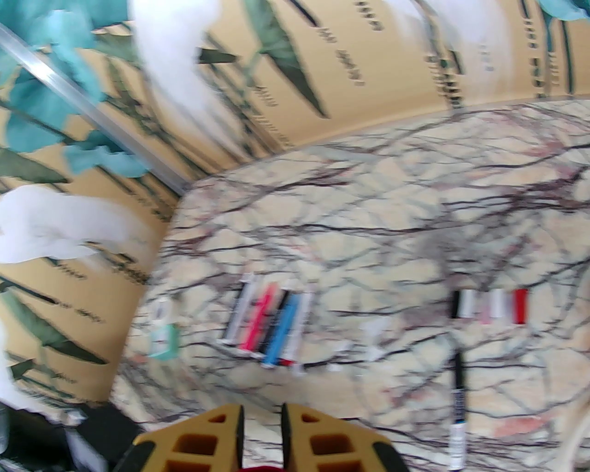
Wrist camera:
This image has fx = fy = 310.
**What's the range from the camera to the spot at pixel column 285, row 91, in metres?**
0.559 metres

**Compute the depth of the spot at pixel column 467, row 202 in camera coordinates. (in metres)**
0.358 metres

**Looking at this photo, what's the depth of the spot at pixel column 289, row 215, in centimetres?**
56.5 centimetres

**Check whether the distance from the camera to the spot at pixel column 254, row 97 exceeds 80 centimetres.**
no

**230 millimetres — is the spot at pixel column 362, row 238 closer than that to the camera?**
no

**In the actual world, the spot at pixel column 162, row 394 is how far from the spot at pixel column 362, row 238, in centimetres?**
46.7 centimetres

